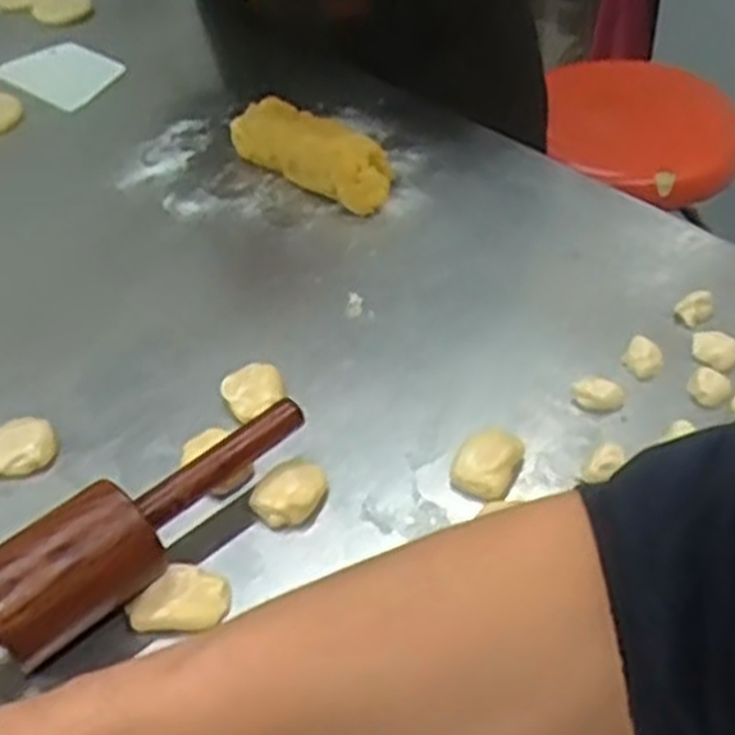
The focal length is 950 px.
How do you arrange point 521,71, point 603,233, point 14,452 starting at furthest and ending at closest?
point 521,71 → point 603,233 → point 14,452

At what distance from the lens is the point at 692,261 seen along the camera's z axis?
28.37 inches

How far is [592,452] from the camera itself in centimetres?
57.3

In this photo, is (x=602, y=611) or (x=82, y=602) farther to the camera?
(x=82, y=602)

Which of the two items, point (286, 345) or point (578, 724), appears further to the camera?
point (286, 345)

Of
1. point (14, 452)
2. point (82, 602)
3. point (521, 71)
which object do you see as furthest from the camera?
point (521, 71)

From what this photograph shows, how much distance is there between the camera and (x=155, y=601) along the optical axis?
51.1cm

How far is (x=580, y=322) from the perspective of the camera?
0.690 m

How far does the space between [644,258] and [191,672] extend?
0.510m

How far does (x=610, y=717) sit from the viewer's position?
1.040 ft

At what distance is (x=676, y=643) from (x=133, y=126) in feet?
2.749

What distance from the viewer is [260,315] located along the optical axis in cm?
69.1

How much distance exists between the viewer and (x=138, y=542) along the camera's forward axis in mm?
490

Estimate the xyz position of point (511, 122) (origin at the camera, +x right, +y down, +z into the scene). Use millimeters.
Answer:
(167, -284, 1111)

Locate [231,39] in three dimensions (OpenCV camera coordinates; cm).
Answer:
(-15.7, -37.8, 111.9)

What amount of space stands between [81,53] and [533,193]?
51.8cm

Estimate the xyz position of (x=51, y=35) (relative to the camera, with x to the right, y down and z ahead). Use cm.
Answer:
(-35.2, -37.1, 109.1)

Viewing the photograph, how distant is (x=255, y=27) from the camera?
3.576ft

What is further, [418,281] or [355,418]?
[418,281]

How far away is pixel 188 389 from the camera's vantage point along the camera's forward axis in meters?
0.639

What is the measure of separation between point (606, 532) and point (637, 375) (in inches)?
13.57

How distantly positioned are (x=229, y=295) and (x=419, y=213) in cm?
18.2

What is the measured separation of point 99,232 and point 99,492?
0.341m
